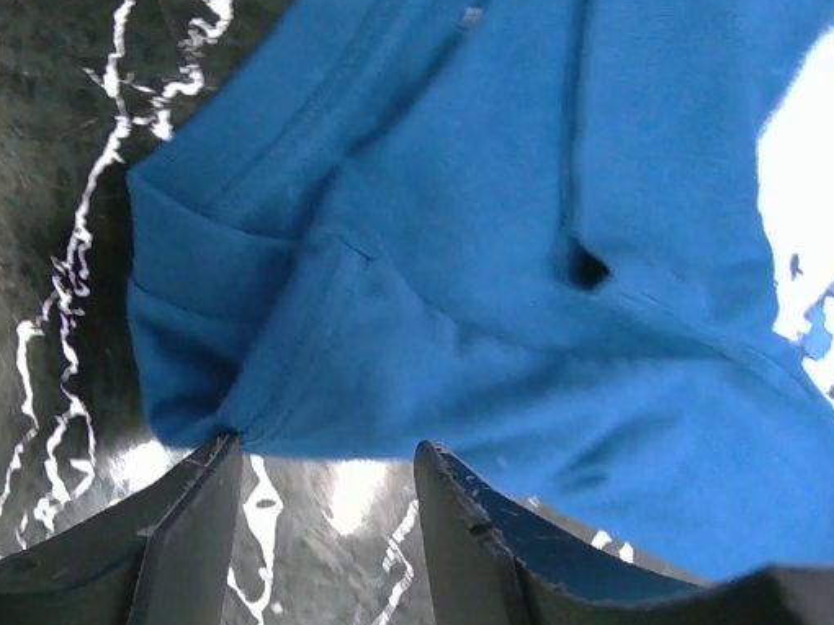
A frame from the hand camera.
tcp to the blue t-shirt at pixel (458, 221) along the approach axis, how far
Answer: 68 mm
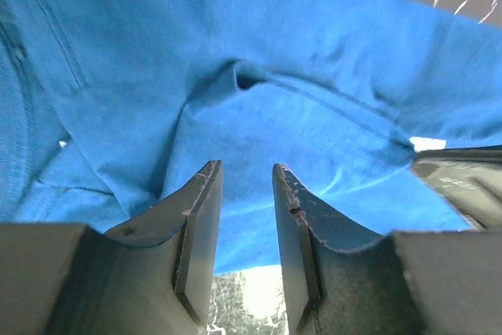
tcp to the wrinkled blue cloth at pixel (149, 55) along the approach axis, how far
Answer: 46 mm
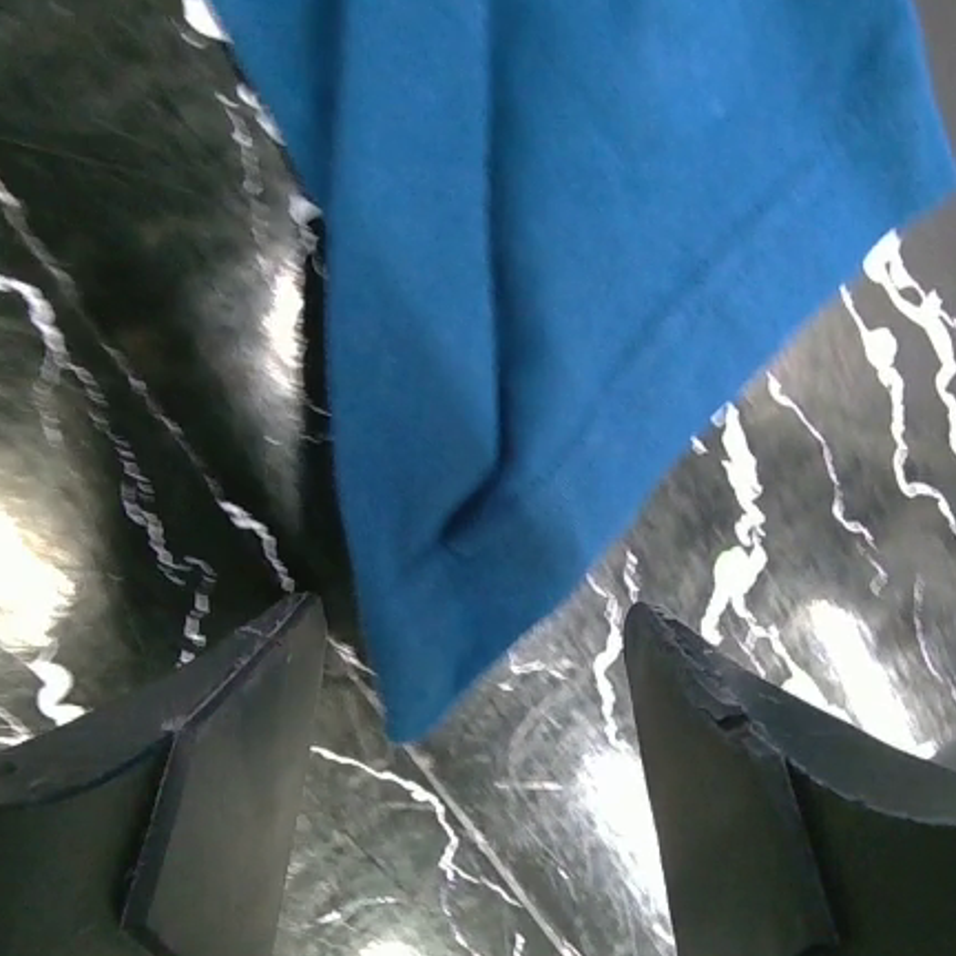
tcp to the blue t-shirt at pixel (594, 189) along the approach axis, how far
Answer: 56 mm
